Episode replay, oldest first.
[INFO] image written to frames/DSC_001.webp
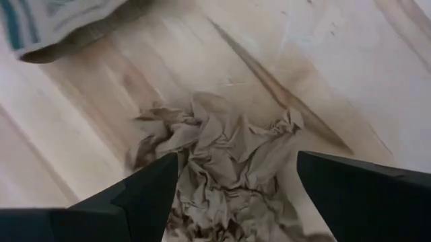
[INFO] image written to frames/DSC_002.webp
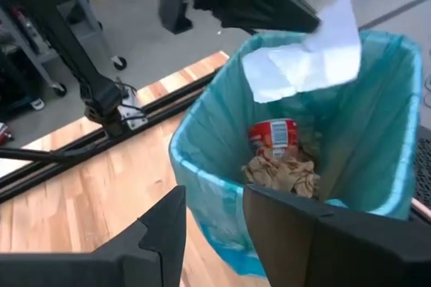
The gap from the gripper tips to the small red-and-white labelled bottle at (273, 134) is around 26 cm.
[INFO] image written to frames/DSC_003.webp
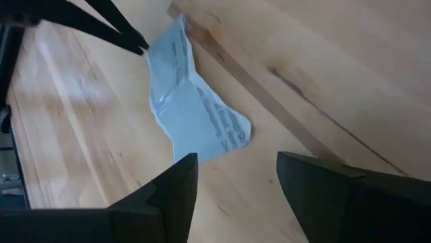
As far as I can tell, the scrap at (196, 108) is 15 cm from the camera.
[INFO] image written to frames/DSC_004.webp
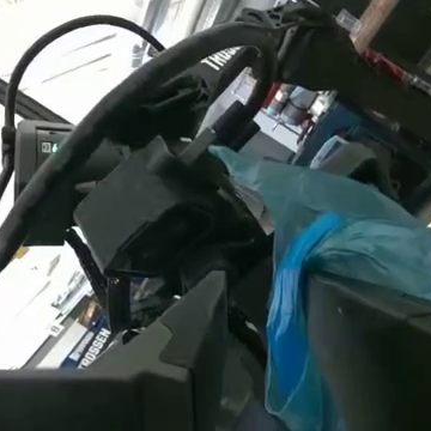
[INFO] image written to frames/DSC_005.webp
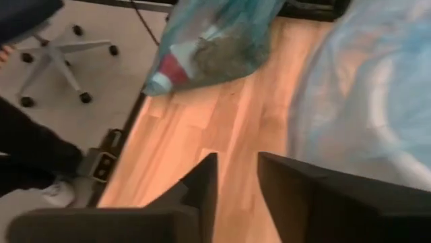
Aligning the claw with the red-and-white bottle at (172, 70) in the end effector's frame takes 9 cm to the left and 1 cm up.
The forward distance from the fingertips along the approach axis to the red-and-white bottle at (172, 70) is 30 cm.
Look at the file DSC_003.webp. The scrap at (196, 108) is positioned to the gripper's left.
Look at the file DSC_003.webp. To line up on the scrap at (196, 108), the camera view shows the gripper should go up.
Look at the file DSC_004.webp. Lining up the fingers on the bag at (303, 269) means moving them 1 cm to the right and 1 cm up.
